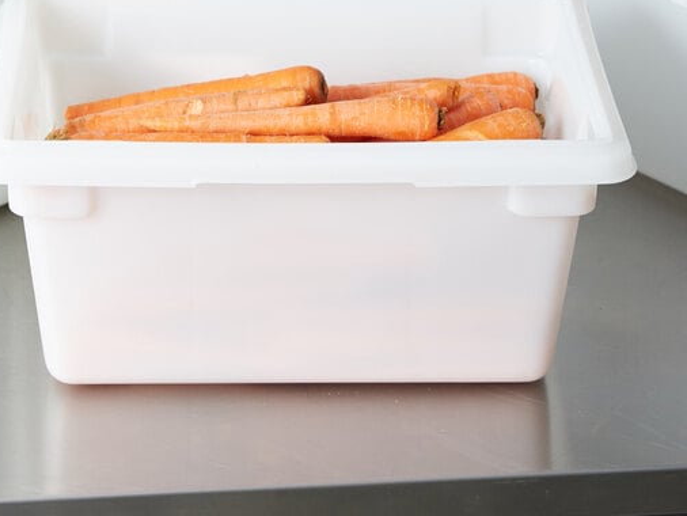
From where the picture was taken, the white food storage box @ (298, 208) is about 5 feet away.
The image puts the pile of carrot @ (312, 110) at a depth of 5 feet.
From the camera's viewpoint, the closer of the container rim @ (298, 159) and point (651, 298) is the container rim @ (298, 159).
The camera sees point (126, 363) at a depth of 5 feet.
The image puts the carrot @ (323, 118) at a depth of 5 feet.
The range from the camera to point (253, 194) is 5 feet.
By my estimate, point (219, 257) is 5 feet from the camera.
